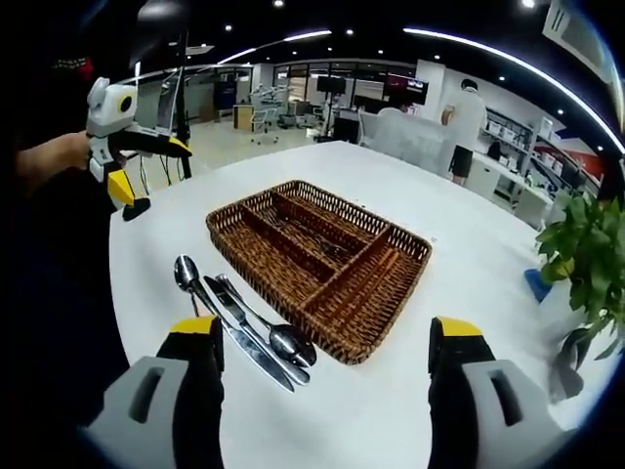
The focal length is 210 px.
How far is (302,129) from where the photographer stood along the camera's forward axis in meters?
4.83

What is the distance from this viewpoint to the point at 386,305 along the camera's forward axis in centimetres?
28.8

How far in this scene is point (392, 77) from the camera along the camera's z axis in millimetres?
2325

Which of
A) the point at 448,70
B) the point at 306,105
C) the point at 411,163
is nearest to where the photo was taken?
the point at 411,163

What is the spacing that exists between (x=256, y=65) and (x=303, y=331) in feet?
24.14

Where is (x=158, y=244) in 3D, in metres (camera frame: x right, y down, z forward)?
(-0.348, 0.036, 0.332)

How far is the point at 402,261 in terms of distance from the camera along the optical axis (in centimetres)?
36.9

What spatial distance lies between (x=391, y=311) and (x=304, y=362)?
0.14 m

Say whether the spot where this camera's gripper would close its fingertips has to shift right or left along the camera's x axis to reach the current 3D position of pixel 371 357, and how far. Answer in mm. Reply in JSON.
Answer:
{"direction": "right", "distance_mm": 51}

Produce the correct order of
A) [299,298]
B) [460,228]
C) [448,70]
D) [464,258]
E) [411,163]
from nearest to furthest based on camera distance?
[299,298] < [464,258] < [460,228] < [411,163] < [448,70]

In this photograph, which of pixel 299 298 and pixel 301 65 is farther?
pixel 301 65

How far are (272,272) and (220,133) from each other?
5.22 metres

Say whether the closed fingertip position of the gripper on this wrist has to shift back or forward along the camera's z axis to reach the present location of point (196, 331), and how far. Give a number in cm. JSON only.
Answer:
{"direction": "back", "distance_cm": 5.0}

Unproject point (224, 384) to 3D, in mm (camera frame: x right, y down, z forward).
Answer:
(-119, 187, 171)

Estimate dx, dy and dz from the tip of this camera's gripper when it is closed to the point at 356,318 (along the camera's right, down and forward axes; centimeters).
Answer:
(3.5, 7.2, 14.1)

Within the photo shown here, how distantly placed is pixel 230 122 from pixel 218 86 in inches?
52.29

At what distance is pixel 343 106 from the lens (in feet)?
14.53

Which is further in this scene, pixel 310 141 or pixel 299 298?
pixel 310 141

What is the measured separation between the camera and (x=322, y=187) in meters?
0.59

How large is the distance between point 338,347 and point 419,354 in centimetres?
13.2

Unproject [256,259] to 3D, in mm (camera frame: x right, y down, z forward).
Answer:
(-115, 54, 337)

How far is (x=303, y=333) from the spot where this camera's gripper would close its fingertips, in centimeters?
14.4

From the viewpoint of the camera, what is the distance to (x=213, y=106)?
4.79 meters

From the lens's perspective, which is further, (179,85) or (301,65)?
(301,65)

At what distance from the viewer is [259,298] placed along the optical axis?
285mm

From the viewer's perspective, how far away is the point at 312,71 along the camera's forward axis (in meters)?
4.80

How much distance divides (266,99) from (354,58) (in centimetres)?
265.2
